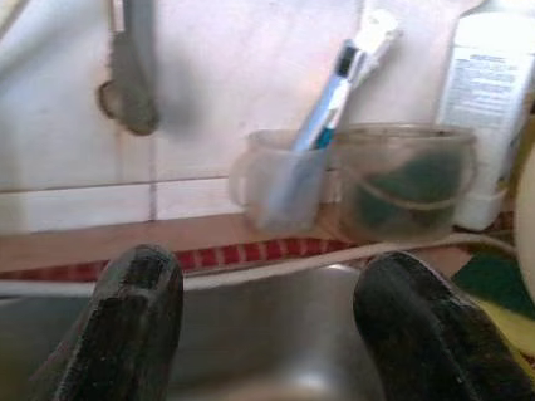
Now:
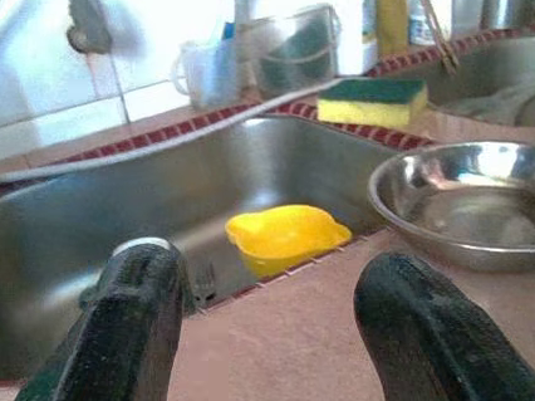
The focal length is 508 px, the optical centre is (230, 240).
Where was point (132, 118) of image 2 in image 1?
[160, 217]
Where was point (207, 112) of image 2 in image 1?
[265, 237]
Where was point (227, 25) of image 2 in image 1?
[324, 132]
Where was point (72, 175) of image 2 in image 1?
[47, 300]
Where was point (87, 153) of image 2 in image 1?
[80, 268]
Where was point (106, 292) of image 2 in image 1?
on the gripper
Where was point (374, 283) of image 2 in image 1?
on the gripper
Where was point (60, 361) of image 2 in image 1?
on the gripper
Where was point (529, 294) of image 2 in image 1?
out of view
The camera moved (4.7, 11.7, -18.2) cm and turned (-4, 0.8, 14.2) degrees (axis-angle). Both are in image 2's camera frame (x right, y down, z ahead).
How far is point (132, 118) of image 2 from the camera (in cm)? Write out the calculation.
Match in image 1: (160, 217)
Lens distortion: small
Without the rotation = (160, 217) rotated by (4, -0.8, -14.2) degrees = (145, 200)
Parallax in y = 200 − 118 = 82 px
Pixels from centre = 200 − 240 = -40 px
Depth = (focal length × move down − pixels from centre × move ahead) / parallax = (508 × 11.7 − (-40) × (-18.2)) / 82 = (5943.6 − 728) / 82 = 5215.6 / 82 = 63.6 cm
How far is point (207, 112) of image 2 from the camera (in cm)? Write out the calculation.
Match in image 1: (265, 237)
Lens distortion: small
Without the rotation = (265, 237) rotated by (4, -0.8, -14.2) degrees = (252, 194)
Parallax in y = 194 − 112 = 82 px
Pixels from centre = 194 − 240 = -46 px
Depth = (focal length × move down − pixels from centre × move ahead) / parallax = (508 × 11.7 − (-46) × (-18.2)) / 82 = (5943.6 − 837.2) / 82 = 5106.4 / 82 = 62.3 cm
